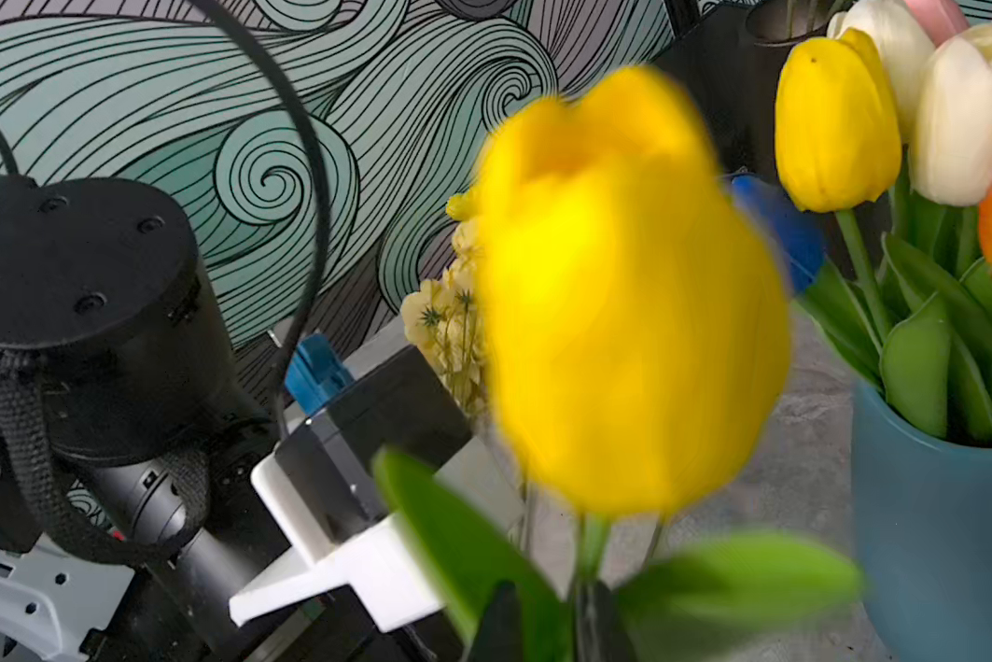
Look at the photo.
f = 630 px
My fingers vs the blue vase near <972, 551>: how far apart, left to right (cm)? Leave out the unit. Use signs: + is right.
16.1
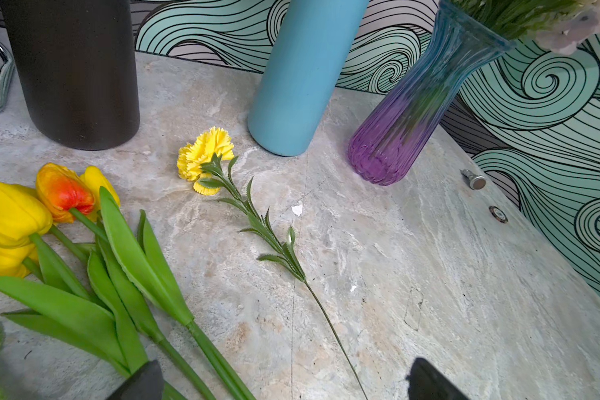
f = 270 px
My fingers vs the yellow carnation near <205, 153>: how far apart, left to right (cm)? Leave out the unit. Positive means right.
-8.7
